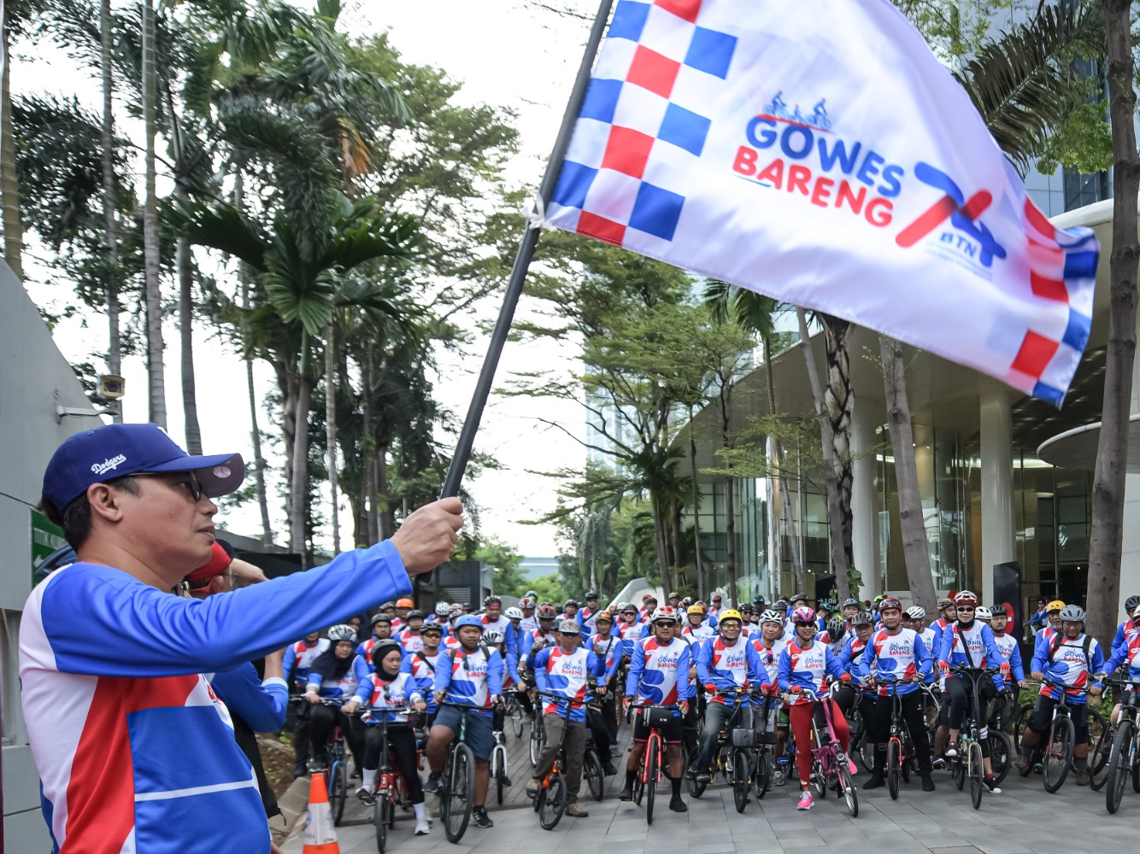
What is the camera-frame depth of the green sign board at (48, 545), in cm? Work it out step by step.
Edges: (33, 508), (35, 584)
True span parallel to the image plane ≈ 36.2 cm
Apparent span = √((35 - 33)² + (584 - 508)²) = 76 px
Focal length ≈ 1150 px
Distance = focal length · true span / apparent span = 1150 · 36.2 / 76 = 547.8 cm
